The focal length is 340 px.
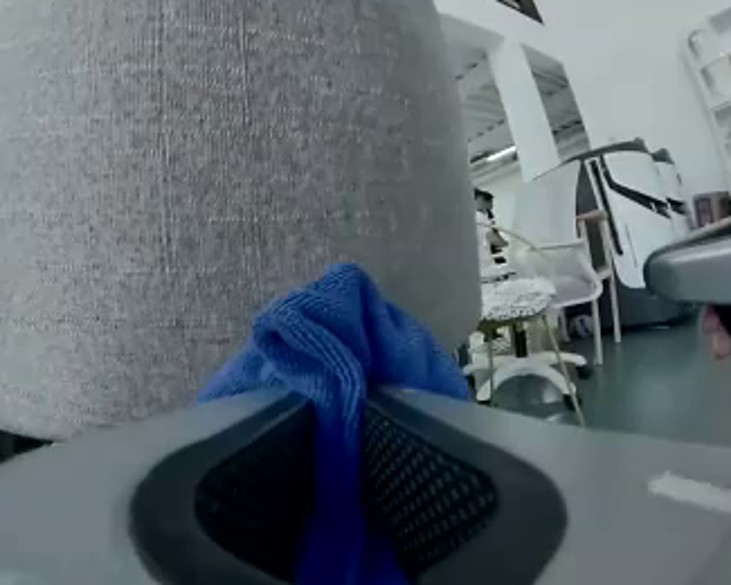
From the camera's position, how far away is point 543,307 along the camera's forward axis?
681mm

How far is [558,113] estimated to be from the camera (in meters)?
4.497

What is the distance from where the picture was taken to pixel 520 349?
4.479 ft

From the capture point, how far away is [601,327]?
1789 mm

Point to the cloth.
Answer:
[345,349]

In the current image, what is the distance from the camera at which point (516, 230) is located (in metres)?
1.535

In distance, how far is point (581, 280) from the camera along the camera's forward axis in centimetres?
118.4

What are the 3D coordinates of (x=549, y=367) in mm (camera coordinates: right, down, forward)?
(691, 300, 1238)

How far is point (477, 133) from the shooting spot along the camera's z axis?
504.2 centimetres

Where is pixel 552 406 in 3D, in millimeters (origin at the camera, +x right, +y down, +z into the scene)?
(662, 421, 1162)

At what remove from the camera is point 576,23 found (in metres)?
2.462
